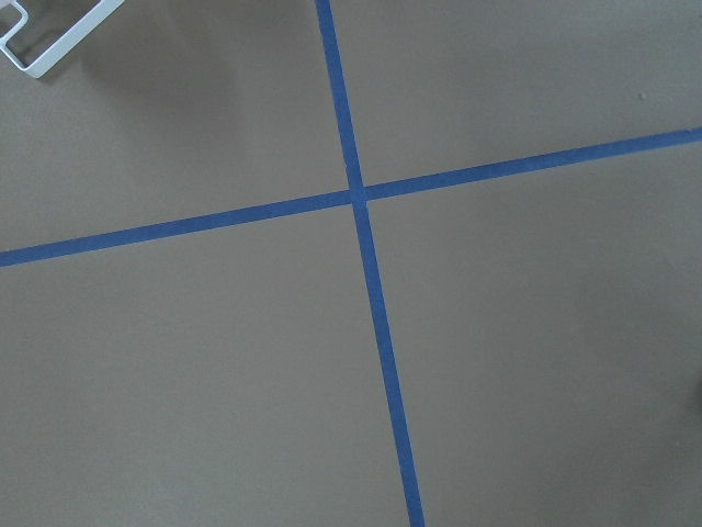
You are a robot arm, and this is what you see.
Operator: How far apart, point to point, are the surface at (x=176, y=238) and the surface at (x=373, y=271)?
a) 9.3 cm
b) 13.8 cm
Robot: b)
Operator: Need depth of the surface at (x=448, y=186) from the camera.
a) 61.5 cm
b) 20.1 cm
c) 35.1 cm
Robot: c)
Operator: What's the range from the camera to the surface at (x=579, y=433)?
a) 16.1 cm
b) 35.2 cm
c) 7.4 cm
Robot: b)
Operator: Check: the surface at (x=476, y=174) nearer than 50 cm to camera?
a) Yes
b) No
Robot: a)
